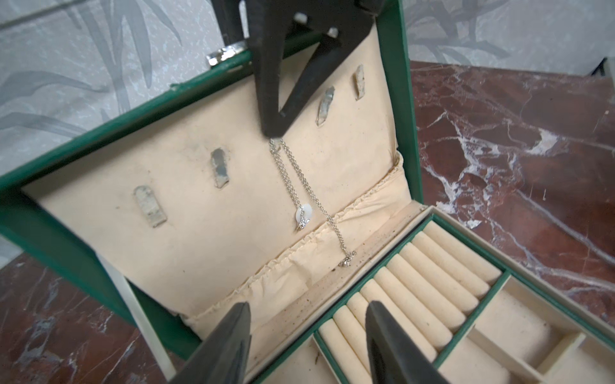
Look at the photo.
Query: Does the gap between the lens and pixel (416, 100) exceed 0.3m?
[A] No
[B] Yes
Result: B
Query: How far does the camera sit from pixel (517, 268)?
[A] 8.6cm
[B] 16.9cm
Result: B
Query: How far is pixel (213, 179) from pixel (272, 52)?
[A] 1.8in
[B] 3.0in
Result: B
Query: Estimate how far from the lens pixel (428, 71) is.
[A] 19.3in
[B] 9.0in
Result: A
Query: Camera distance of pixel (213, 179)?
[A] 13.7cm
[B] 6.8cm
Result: A
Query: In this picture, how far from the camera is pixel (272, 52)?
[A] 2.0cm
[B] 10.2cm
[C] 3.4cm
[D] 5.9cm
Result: B
